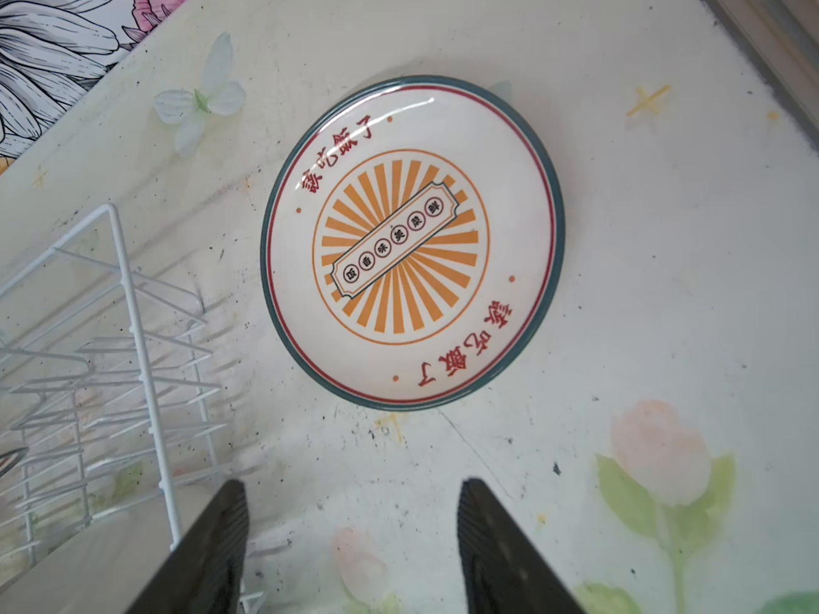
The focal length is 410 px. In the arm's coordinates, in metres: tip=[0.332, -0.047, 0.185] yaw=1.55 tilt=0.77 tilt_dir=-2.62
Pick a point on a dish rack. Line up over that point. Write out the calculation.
Dish rack: pixel (93, 383)
Going straight down, the gripper lands at: (477, 403)
Offset right in the picture ~ -0.357 m
Offset up in the picture ~ -0.001 m
Picture right, in the arm's axes = (cos(yaw), sin(yaw)) = (cos(1.55), sin(1.55)) = (0.021, 1.000)
Picture up, in the arm's axes = (-sin(yaw), cos(yaw)) = (-1.000, 0.021)
Move = offset right * picture right + offset up * picture up = -0.357 * (0.021, 1.000) + (-0.001) * (-1.000, 0.021) = (-0.006, -0.357) m
Target = tip + move = (0.332, -0.047) + (-0.006, -0.357) = (0.326, -0.404) m
Distance to move = sqrt((-0.006)**2 + (-0.357)**2) = 0.357 m
Already lined up (within 0.02 m)? 0.357 >= 0.02, so no
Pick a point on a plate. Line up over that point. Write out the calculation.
Plate: pixel (415, 231)
Going straight down, the gripper lands at: (477, 403)
Offset right in the picture ~ -0.033 m
Offset up in the picture ~ 0.100 m
Picture right, in the arm's axes = (cos(yaw), sin(yaw)) = (cos(1.55), sin(1.55)) = (0.021, 1.000)
Picture up, in the arm's axes = (-sin(yaw), cos(yaw)) = (-1.000, 0.021)
Move = offset right * picture right + offset up * picture up = -0.033 * (0.021, 1.000) + 0.100 * (-1.000, 0.021) = (-0.101, -0.031) m
Target = tip + move = (0.332, -0.047) + (-0.101, -0.031) = (0.231, -0.078) m
Distance to move = sqrt((-0.101)**2 + (-0.031)**2) = 0.106 m
Already lined up (within 0.02 m)? 0.106 >= 0.02, so no
